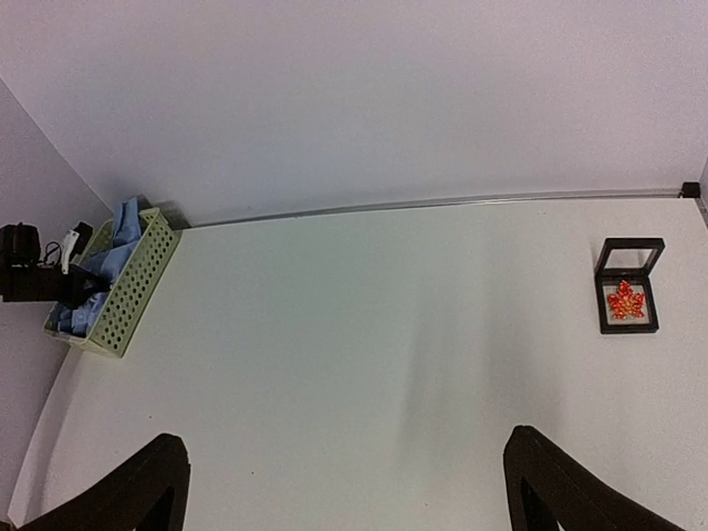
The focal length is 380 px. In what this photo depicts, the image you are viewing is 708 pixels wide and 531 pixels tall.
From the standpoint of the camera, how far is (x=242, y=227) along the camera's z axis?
0.662 m

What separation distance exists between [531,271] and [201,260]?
53.1 cm

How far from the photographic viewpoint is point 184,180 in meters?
0.651

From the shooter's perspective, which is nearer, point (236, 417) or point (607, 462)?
point (607, 462)

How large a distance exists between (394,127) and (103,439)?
641 millimetres

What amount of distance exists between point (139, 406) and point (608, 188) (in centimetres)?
76.8

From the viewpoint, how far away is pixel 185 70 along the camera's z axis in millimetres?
461

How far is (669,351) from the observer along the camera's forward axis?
0.296m

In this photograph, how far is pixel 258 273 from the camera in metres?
0.574

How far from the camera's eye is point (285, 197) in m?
0.629

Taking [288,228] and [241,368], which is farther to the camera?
[288,228]

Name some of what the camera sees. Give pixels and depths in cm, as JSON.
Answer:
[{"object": "brooch", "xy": [625, 299], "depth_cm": 33.9}]

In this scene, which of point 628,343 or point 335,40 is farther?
point 335,40

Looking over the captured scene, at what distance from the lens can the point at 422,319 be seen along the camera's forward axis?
432 millimetres

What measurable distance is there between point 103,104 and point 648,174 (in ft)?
2.885

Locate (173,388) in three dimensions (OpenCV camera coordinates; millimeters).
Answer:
(-250, 177, 492)

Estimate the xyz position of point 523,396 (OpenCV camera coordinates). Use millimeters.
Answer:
(177, 130, 337)

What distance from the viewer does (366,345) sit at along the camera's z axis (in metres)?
0.436
